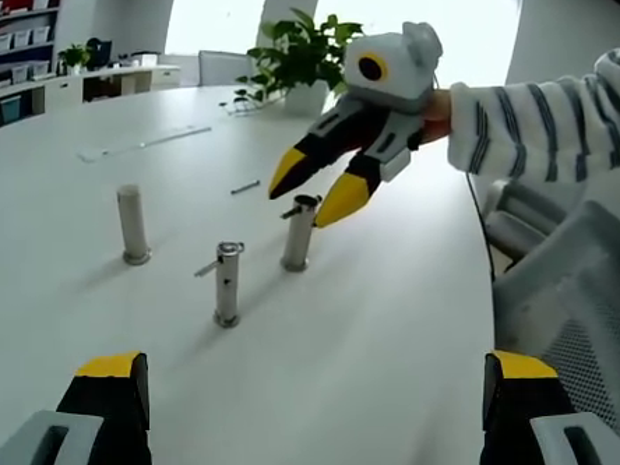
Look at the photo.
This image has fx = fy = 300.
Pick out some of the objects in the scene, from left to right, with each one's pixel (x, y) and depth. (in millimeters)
1. small metal rod: [137, 252]; 218 mm
2. green potted plant: [302, 60]; 797 mm
3. small metal rod: [302, 215]; 231 mm

